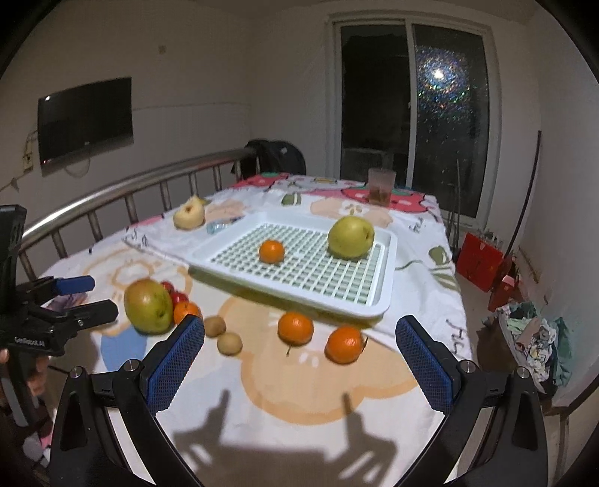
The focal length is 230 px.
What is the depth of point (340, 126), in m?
2.027
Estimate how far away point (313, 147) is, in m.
2.103
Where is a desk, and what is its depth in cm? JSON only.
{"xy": [307, 419], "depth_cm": 16.4}
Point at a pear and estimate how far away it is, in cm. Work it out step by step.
Position in the image: (351, 236)
Opposite edges: (328, 232), (372, 243)
Span in the image = √((372 - 328)² + (243 - 232)²) = 45 px
Physical span ≈ 7.3 cm
Depth = focal length × physical span / span in the image = 230 × 7.3 / 45 = 37.3 cm
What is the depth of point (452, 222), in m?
1.698
